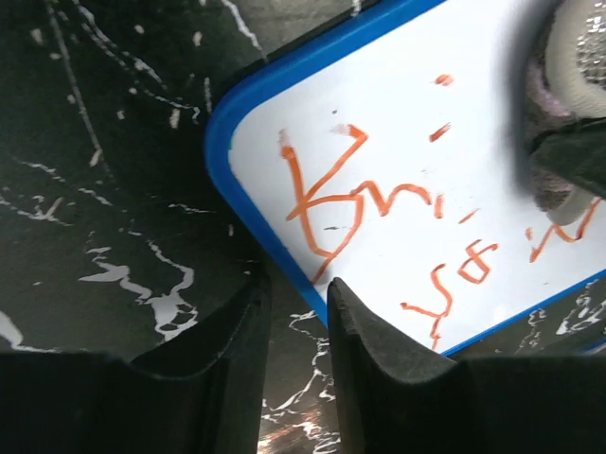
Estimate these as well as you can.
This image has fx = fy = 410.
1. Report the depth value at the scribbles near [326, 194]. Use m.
0.126 m
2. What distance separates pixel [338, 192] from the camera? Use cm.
12.7 cm
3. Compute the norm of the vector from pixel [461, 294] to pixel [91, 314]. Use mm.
162 mm
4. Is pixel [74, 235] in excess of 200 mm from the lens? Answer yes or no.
no
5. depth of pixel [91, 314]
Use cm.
13.2 cm
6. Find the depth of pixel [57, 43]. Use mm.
79 mm
